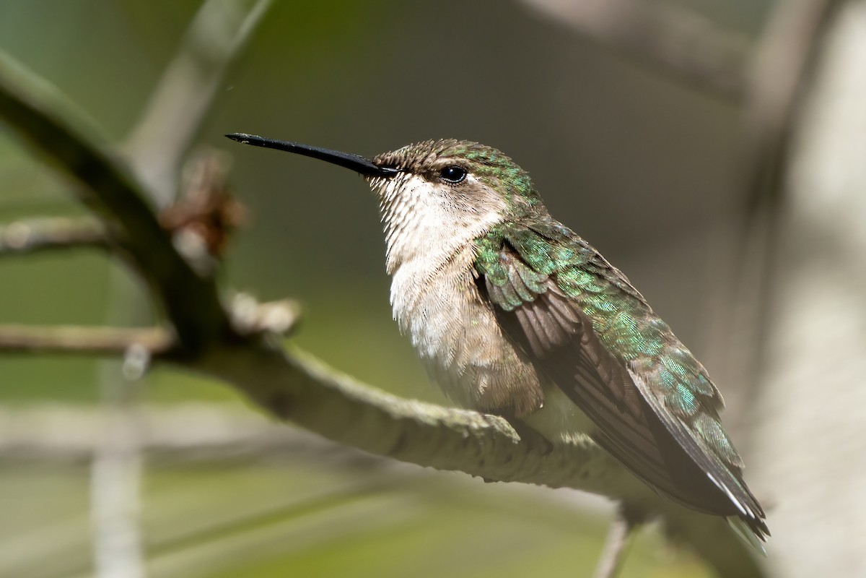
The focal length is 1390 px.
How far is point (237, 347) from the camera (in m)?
0.190
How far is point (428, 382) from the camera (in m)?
0.173
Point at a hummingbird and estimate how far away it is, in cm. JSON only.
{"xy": [542, 324], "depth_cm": 15.0}
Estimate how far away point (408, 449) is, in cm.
14.8
